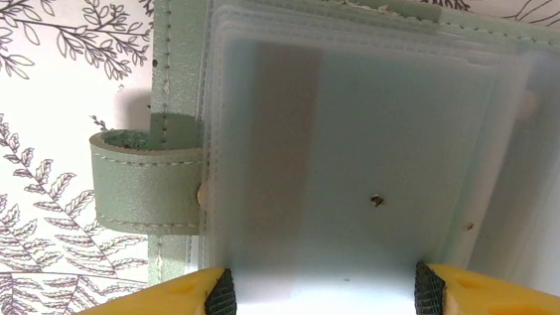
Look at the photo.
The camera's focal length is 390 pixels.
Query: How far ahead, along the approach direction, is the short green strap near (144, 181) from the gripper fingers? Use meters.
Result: ~0.005 metres
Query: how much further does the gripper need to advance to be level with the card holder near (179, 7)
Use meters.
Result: ~0.015 metres
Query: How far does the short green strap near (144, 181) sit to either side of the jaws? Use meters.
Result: left 0.041 metres
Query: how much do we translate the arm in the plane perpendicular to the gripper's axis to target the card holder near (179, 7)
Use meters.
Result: left 0.031 metres, then up 0.062 metres
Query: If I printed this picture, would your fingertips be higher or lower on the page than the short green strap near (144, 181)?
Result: lower
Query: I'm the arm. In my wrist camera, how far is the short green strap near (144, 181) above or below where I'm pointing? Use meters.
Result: up 0.026 metres
